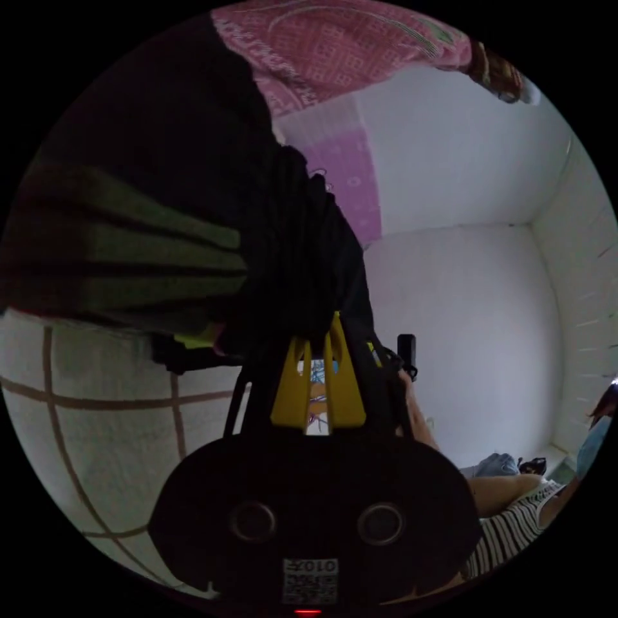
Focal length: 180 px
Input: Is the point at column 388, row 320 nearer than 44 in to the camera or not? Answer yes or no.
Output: no
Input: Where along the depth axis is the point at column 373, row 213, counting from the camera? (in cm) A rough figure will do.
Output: 135 cm
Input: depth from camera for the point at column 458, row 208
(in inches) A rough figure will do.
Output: 48 in
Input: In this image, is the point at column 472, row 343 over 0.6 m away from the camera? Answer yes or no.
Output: yes
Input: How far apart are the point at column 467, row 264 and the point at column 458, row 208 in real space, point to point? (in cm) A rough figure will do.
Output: 59 cm
